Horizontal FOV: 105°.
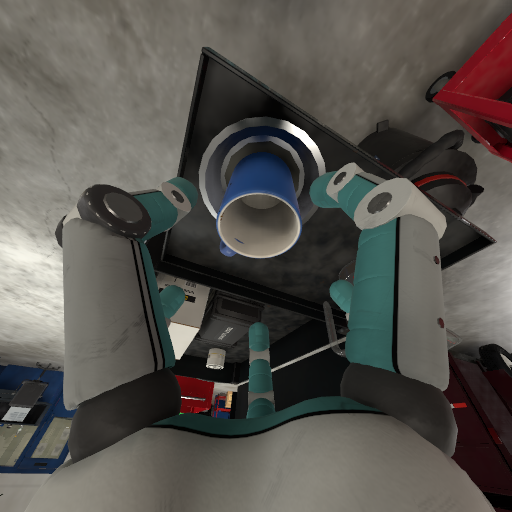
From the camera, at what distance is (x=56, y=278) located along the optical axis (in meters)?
2.192

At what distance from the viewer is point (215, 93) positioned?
195 mm

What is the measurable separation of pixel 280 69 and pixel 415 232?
1182mm

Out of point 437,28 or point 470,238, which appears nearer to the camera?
point 470,238

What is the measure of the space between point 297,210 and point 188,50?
1147mm

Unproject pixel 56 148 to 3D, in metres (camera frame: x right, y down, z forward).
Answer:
(-1.204, -0.649, 1.174)

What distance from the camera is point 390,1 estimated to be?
0.732 metres

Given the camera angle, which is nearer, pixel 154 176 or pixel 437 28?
pixel 437 28

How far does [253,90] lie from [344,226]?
215 mm

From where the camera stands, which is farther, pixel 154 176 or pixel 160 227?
pixel 154 176

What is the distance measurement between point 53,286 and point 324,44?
333.4cm

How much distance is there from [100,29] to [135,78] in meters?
0.172

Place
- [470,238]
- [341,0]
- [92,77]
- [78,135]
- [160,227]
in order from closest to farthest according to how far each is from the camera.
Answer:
[160,227] < [470,238] < [341,0] < [92,77] < [78,135]

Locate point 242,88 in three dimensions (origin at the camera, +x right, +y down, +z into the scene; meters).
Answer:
(-0.013, -0.165, 0.191)

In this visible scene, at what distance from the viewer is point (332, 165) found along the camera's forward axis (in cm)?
23.9

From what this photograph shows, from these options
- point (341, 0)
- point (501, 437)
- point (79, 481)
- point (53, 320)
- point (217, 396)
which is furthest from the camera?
point (217, 396)

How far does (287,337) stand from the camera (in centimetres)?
74.9

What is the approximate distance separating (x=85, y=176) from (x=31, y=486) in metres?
8.031

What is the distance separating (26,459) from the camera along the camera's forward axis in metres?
4.820

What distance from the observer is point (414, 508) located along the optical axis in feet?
0.070

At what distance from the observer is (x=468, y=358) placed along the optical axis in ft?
8.848

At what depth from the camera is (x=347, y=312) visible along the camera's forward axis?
0.456 ft

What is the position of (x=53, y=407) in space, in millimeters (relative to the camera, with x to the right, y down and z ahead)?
(-5682, 4251, 5459)
